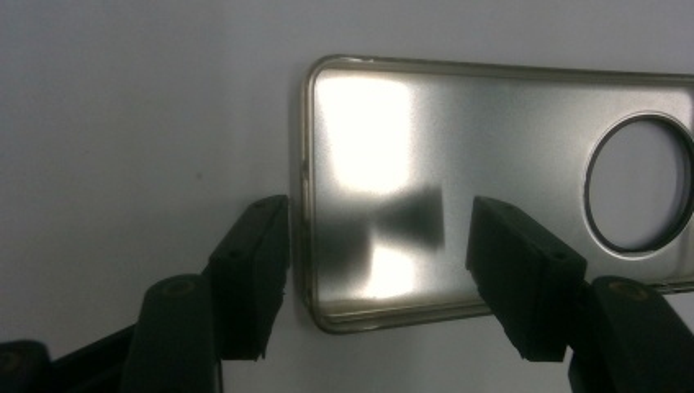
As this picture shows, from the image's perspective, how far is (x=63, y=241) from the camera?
0.305 feet

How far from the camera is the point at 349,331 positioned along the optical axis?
113 millimetres

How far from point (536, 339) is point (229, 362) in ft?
0.254

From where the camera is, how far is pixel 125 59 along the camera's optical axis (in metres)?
0.092

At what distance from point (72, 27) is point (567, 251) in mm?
124

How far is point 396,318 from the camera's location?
117 millimetres

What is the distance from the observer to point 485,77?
11.7 cm

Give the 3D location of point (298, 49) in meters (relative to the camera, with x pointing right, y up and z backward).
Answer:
(-0.014, 0.042, -0.102)

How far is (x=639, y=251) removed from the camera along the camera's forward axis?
143 millimetres

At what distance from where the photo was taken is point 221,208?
4.02 inches

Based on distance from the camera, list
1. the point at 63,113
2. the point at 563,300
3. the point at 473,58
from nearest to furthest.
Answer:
the point at 563,300 → the point at 63,113 → the point at 473,58

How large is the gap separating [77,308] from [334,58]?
10.0 centimetres

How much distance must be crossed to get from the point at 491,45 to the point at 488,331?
101mm

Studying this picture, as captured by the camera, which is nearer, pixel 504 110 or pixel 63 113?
pixel 63 113

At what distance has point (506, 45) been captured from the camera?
0.118 metres

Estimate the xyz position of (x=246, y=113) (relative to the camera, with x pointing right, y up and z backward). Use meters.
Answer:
(-0.028, 0.023, -0.101)

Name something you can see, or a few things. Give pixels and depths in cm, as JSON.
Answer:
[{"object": "case", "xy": [491, 148], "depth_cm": 12.1}]

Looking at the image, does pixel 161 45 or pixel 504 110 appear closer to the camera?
pixel 161 45
